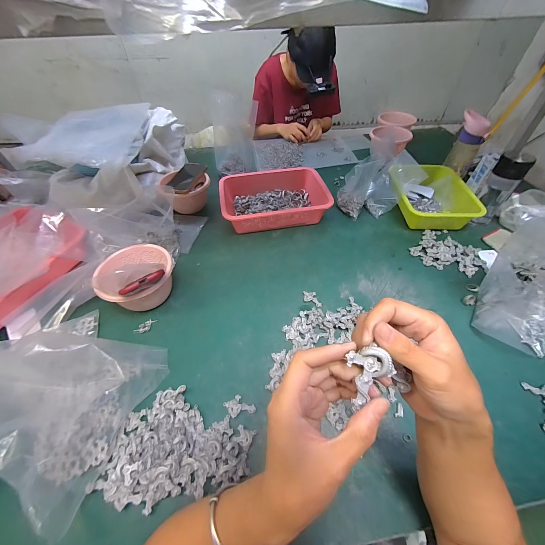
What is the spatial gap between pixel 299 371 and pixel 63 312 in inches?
22.82

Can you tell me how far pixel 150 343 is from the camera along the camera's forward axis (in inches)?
19.23

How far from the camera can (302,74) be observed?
3.045 feet

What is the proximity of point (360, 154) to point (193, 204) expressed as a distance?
0.71 m

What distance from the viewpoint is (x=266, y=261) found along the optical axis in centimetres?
62.5

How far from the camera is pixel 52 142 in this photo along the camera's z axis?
0.64 m

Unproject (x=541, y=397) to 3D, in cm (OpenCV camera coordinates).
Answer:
(43.9, 20.3, 40.4)

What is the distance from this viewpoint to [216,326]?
515 mm

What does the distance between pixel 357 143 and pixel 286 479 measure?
3.906ft

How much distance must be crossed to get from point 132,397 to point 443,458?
1.443 ft

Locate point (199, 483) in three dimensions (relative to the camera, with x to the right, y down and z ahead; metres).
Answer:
(-0.099, 0.285, 0.334)

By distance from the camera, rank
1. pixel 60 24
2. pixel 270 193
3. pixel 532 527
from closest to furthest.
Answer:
1. pixel 60 24
2. pixel 270 193
3. pixel 532 527

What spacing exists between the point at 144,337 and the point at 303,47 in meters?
1.04

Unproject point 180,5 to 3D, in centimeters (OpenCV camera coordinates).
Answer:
(-9.4, -27.2, 25.3)

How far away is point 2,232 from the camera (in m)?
0.49

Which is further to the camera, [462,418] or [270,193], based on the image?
[270,193]

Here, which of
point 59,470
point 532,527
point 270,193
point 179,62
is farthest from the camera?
point 179,62

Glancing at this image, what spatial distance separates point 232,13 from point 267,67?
977mm

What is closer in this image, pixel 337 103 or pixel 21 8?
pixel 21 8

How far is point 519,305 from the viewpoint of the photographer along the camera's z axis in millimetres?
491

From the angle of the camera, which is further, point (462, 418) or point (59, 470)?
point (59, 470)

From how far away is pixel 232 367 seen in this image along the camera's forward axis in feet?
1.50

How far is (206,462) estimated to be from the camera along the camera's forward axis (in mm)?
336
